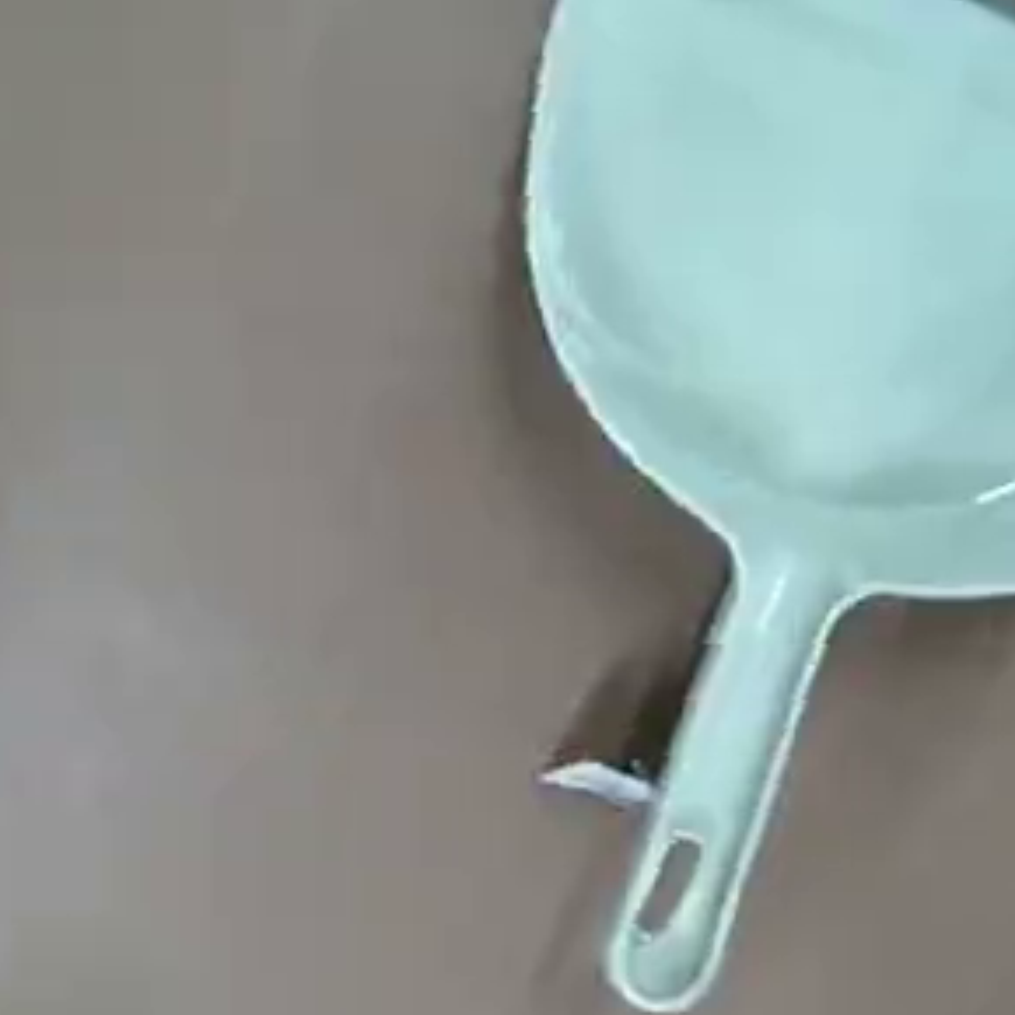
(1) To push the short handle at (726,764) aside, should the gripper travel along the left or right part of the frame?
Solution: Right.
(2) To have a horizontal scan of the image reach the short handle before the dustpan, should it begin at the left or right edge?
Solution: Left.
(3) Viewed upside down, would the dustpan look higher in the photo than the short handle?
Solution: No.
(4) To slip past the dustpan without contact, should the gripper travel along the left or right part of the frame?
Solution: Left.
